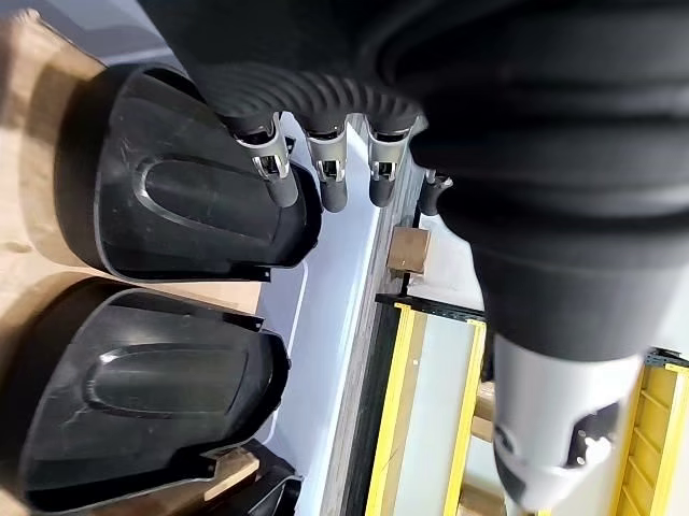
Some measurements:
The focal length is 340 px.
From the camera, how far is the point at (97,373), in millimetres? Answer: 244 millimetres
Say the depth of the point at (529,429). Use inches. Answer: 2.6 inches
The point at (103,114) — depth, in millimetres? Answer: 199 millimetres
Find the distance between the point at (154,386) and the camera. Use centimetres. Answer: 28.8 centimetres
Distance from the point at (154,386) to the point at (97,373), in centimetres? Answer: 5.2 centimetres
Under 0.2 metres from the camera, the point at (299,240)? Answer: No
